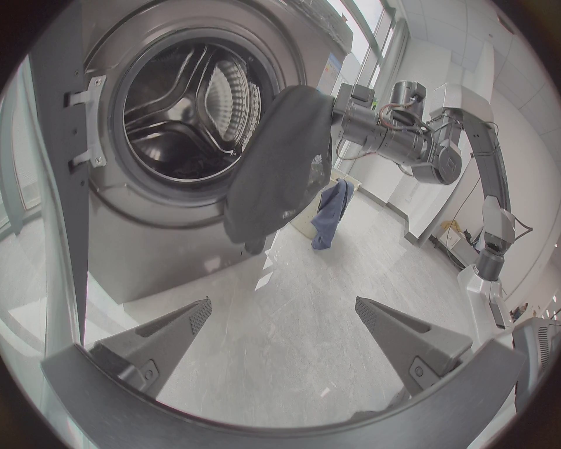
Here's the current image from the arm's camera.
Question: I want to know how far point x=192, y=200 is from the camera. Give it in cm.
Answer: 28.4 cm

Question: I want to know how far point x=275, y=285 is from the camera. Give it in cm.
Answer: 50.7 cm

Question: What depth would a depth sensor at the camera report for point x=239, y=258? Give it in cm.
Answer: 52.1 cm

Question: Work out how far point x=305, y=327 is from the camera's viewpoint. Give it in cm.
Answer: 41.0 cm

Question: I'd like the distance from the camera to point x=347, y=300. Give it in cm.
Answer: 54.8 cm

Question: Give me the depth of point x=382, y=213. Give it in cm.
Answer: 187.4 cm

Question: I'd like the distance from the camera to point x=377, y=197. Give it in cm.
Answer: 212.3 cm

